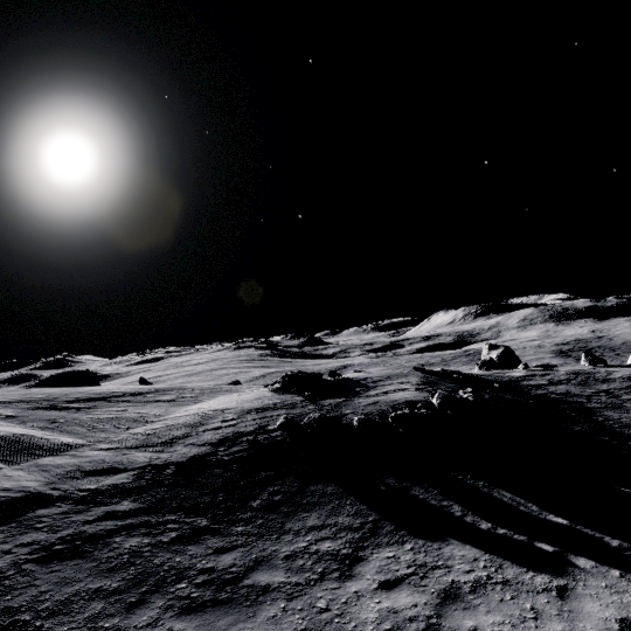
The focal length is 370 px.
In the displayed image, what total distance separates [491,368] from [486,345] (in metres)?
15.2

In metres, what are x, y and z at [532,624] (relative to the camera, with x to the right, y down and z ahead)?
(3.81, 5.50, 6.59)

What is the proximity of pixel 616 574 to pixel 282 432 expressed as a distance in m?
11.6

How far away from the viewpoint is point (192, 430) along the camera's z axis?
18251 millimetres

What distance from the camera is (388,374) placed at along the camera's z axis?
27.4m

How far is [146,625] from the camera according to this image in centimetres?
675

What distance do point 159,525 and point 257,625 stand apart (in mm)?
4805

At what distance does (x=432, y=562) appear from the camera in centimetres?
846

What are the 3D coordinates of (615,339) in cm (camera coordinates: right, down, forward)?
(6305, 571, 8205)

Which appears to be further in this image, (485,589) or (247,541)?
(247,541)

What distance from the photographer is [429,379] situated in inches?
986

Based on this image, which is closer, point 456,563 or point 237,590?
point 237,590

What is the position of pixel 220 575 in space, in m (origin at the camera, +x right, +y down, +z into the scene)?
(-2.18, 5.97, 8.18)

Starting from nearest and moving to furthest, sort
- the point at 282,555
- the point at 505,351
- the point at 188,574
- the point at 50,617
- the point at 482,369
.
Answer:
1. the point at 50,617
2. the point at 188,574
3. the point at 282,555
4. the point at 482,369
5. the point at 505,351

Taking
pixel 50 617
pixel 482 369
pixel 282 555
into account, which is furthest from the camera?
pixel 482 369

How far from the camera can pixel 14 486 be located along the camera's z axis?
11971mm

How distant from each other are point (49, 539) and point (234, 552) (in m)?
4.95

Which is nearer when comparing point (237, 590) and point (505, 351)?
point (237, 590)

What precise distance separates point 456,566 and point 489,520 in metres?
2.28

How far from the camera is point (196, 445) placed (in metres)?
16.2

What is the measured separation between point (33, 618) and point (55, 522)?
12.9ft

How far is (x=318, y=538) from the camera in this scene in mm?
9621

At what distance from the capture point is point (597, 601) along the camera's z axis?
7.06 meters
